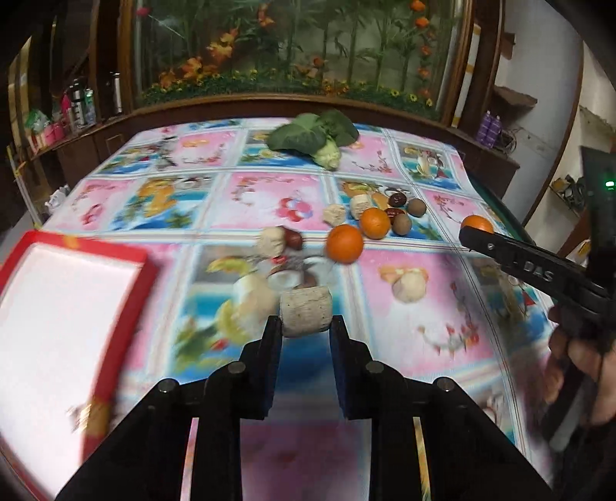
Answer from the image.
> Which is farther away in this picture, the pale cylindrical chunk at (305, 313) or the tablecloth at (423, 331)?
the tablecloth
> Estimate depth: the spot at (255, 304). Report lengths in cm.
16.5 cm
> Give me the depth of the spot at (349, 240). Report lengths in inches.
7.2 in
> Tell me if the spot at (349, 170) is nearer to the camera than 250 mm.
no
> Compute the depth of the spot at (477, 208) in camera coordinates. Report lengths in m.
0.316 m
